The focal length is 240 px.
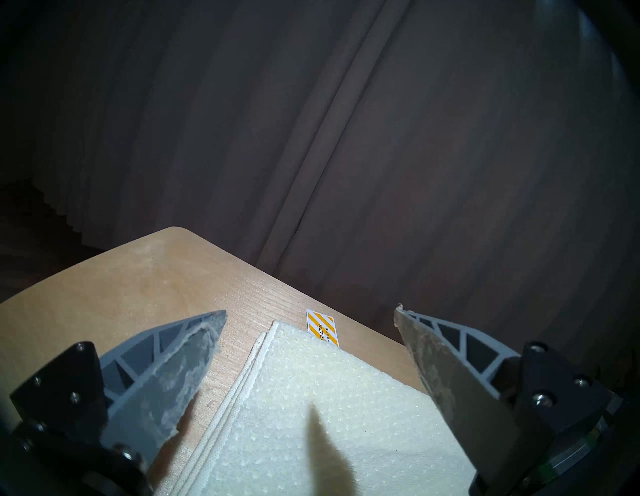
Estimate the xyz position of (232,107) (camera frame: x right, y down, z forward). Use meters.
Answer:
(-0.279, -0.467, 0.772)

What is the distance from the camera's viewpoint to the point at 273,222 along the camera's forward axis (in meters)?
0.878

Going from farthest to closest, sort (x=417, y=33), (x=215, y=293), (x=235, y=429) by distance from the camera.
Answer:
(x=417, y=33)
(x=215, y=293)
(x=235, y=429)

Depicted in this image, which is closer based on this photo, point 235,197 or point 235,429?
point 235,429

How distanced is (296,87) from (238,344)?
77.9 cm

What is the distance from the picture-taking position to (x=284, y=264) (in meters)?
0.925

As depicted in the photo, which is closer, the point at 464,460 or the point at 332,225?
the point at 464,460

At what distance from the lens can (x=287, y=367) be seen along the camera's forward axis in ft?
0.630

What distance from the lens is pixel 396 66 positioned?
0.662 metres

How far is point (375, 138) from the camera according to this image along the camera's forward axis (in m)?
0.738

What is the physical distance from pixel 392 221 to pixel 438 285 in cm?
28.6

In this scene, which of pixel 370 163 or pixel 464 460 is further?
pixel 370 163

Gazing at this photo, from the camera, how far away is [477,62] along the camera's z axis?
608mm

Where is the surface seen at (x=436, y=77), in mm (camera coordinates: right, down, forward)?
(362, -506, 650)

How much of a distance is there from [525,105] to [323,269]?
34.09 inches

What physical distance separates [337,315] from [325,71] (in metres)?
0.729

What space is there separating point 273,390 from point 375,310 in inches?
31.41

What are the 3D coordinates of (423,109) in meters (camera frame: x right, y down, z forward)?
(0.326, -0.415, 0.686)

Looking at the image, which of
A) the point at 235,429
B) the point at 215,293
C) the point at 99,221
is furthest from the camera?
the point at 99,221

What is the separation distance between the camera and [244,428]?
0.453ft

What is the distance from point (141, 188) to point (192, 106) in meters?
0.398

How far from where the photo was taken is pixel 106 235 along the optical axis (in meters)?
1.025

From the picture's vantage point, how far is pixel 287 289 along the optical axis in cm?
32.7
